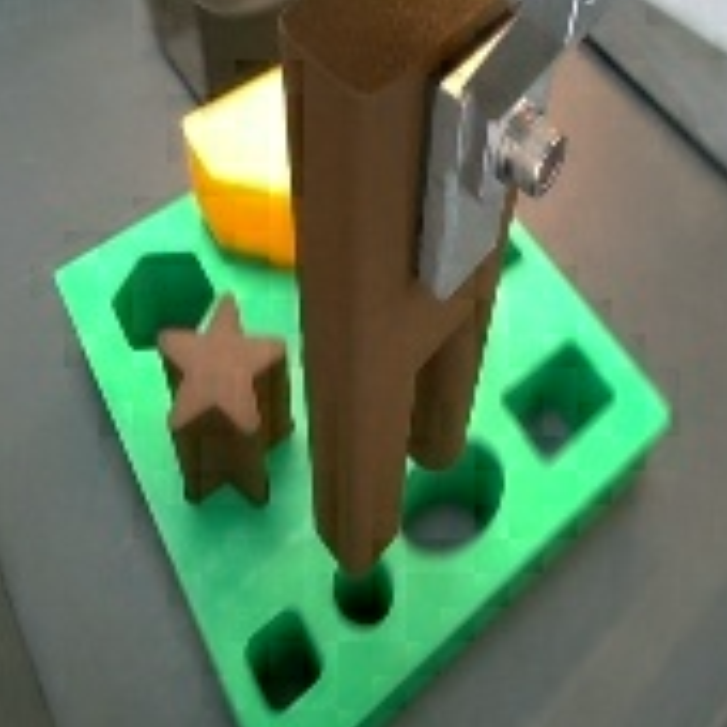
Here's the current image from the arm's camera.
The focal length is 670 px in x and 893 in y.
Q1. What's the distance to point (x=100, y=463) from the camera position? Answer in a sentence.
A1. The distance between the lens and point (x=100, y=463) is 36.1 centimeters.

Q2. how far away is point (x=258, y=511) from the camera in this shot
Answer in a sentence.
A2. The depth at point (x=258, y=511) is 30.1 centimeters.

Q3. The brown star-shaped peg near (x=220, y=387) is how far from the camera? Answer in a sentence.
A3. From the viewpoint of this photo, the brown star-shaped peg near (x=220, y=387) is 26.8 centimeters away.

Q4. Which has more distance from the camera: the yellow block near (x=245, y=173) or point (x=395, y=250)? Answer in a sentence.
A4. Of point (x=395, y=250) and the yellow block near (x=245, y=173), the more distant from the viewpoint is the yellow block near (x=245, y=173).

Q5. Work out how far point (x=613, y=369) is from the camera's viewpoint. Answer in a sentence.
A5. From the viewpoint of this photo, point (x=613, y=369) is 34.4 centimeters away.

Q6. What's the depth of point (x=310, y=660) in this frame? Answer in a sentence.
A6. The camera sees point (x=310, y=660) at a depth of 30.4 centimeters.

Q7. Of the two, point (x=211, y=387) and point (x=694, y=203), which one is farther back? Answer in a sentence.
A7. Of the two, point (x=211, y=387) and point (x=694, y=203), the farther is point (x=694, y=203).

Q8. How far does the brown star-shaped peg near (x=220, y=387) sit from the yellow block near (x=245, y=173)? Answer in a sentence.
A8. The distance from the yellow block near (x=245, y=173) to the brown star-shaped peg near (x=220, y=387) is 9.0 centimeters.

